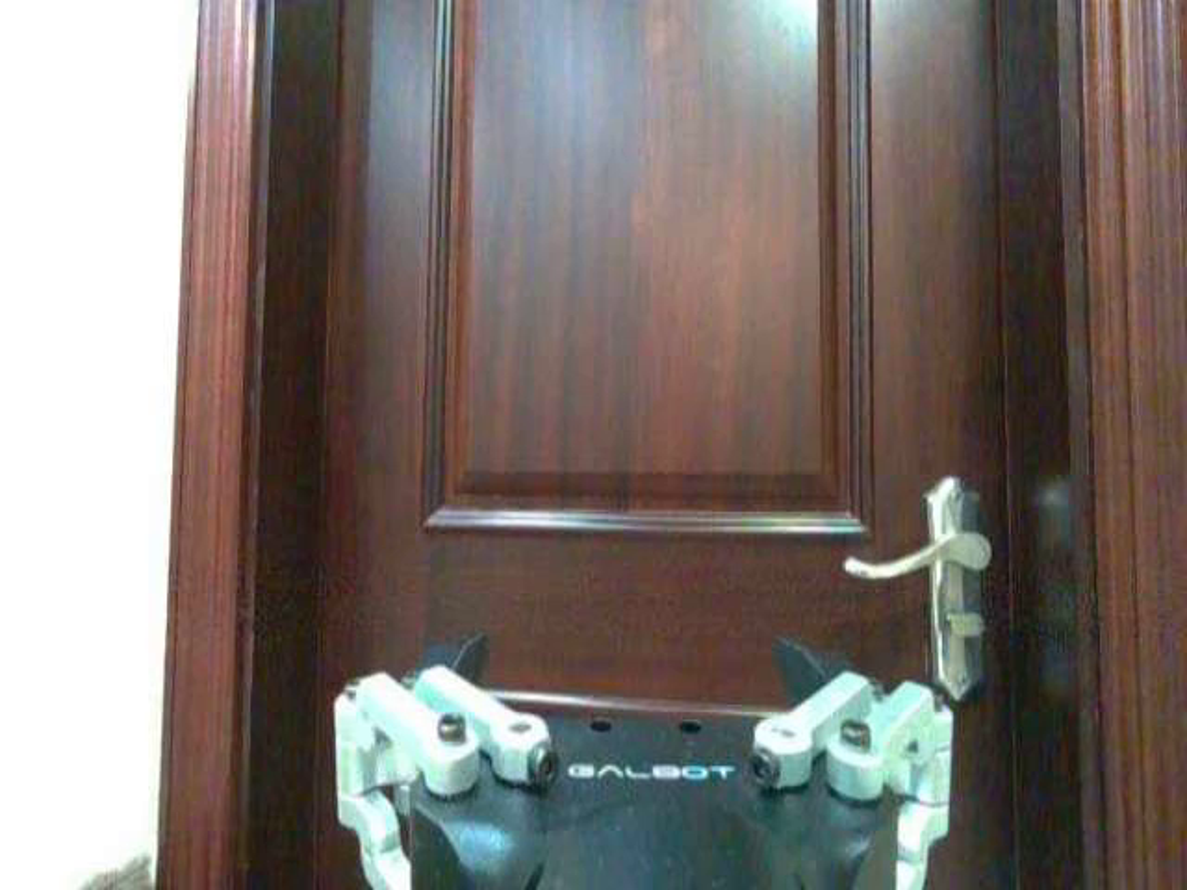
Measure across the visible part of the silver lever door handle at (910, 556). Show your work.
True size ~ 12.1 cm
Edge pixels: (844, 563), (991, 549)
Apparent size = sqrt((991 - 844)**2 + (563 - 549)**2) = 148 px
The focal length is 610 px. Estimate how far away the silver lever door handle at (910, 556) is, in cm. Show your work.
Distance from the camera = focal length * true size / apparent size = 610 * 12.1 / 148 = 49.9 cm
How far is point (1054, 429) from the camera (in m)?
0.486
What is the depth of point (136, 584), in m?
0.578
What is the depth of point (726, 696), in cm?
58.7
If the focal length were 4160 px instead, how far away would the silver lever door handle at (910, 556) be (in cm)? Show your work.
Distance from the camera = focal length * true size / apparent size = 4160 * 12.1 / 148 = 340.1 cm
